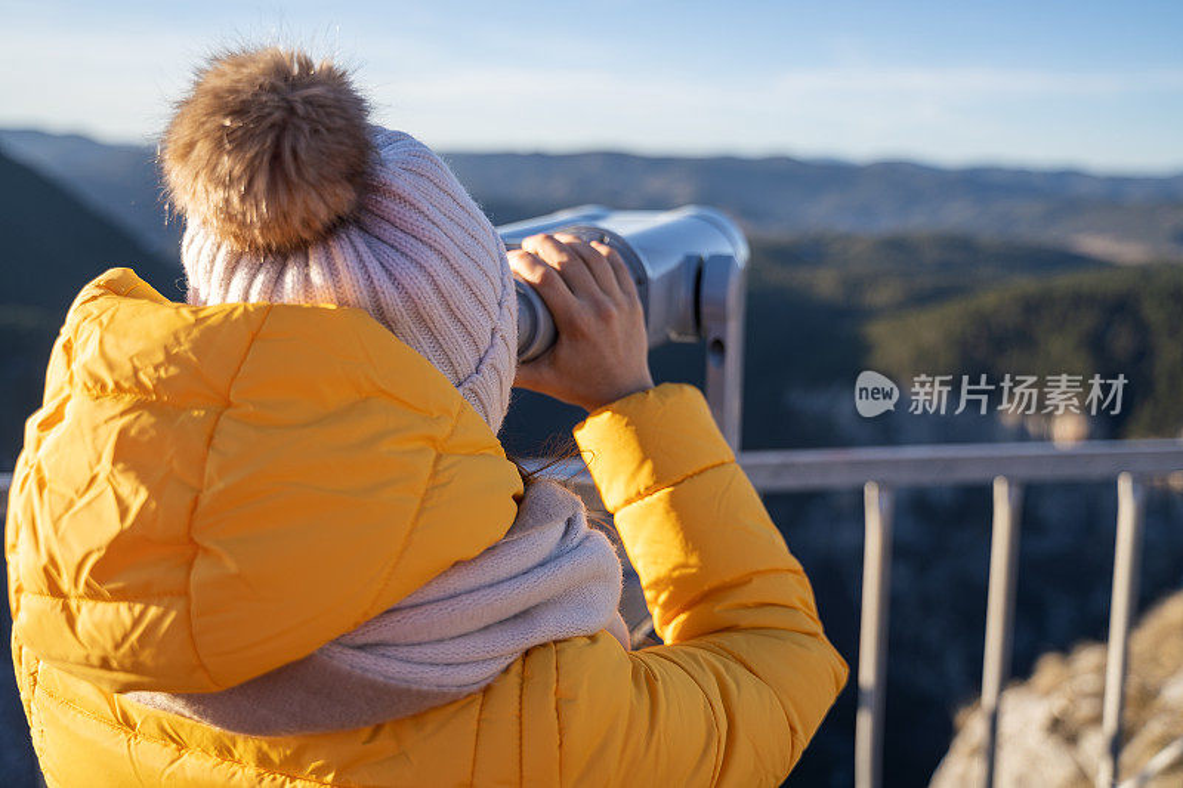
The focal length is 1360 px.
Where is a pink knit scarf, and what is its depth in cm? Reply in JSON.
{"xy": [438, 633], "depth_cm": 81.6}
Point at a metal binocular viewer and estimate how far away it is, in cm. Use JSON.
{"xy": [666, 286], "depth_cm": 126.0}
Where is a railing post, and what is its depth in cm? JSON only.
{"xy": [1000, 612], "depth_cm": 174.5}
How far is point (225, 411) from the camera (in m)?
0.778
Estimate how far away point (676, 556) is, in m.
0.997
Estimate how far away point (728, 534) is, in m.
0.994
